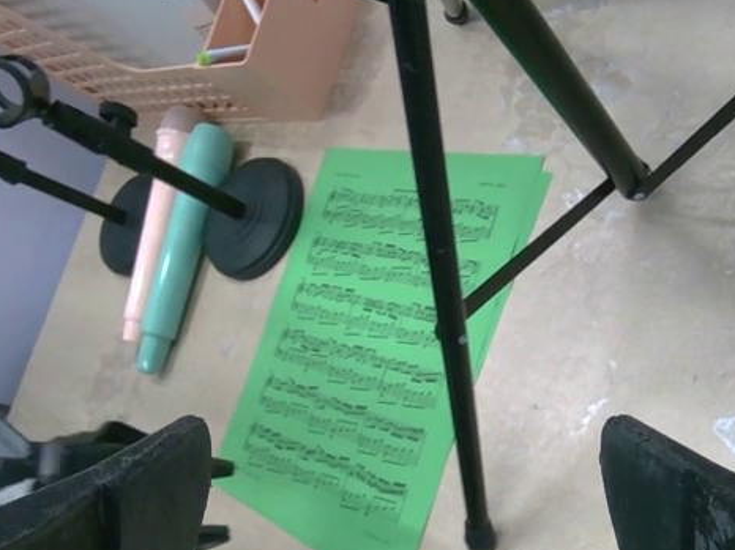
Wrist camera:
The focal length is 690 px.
Should the gripper head right in the camera's view if it wants to get sideways closer to the green page at pixel (338,442)?
(a) yes
(b) no
b

Counting pixel rows from the top of the image, which of the green page at pixel (338,442) or the tripod leg at pixel (407,8) has the lower row index?
(a) the green page
(b) the tripod leg
b

In a re-render with exponential distance fog, which would show stronger contrast, the green page at pixel (338,442) or the tripod leg at pixel (407,8)?
(a) the green page
(b) the tripod leg
b

Seen from the camera, to align the gripper with the green page at pixel (338,442), should I move the green page at pixel (338,442) right or left?
(a) right
(b) left
a

